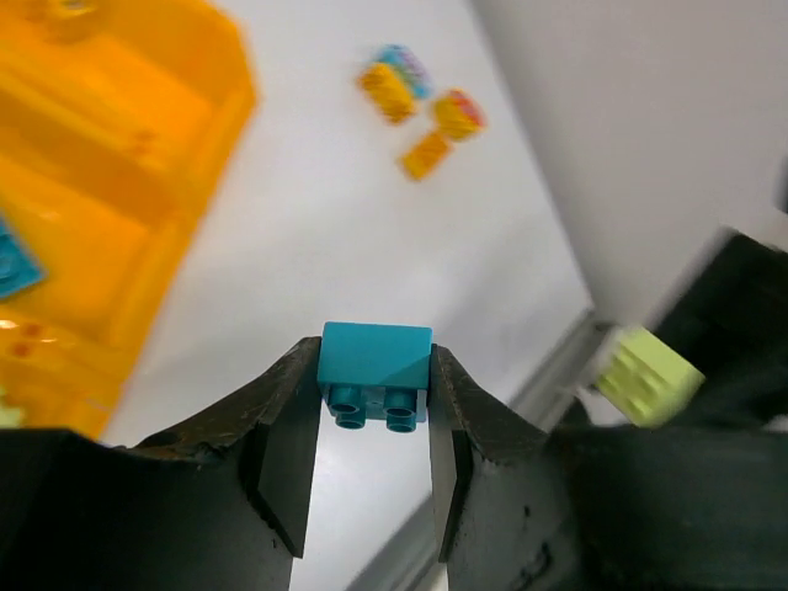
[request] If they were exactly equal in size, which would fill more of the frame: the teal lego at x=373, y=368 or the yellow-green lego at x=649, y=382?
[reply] the teal lego
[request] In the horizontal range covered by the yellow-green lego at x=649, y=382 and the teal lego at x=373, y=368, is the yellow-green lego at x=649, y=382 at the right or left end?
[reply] right
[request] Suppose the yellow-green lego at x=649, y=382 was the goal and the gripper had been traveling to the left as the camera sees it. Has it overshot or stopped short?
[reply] overshot
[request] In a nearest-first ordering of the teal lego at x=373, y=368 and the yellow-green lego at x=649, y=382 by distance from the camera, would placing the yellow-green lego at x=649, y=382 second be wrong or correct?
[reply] correct
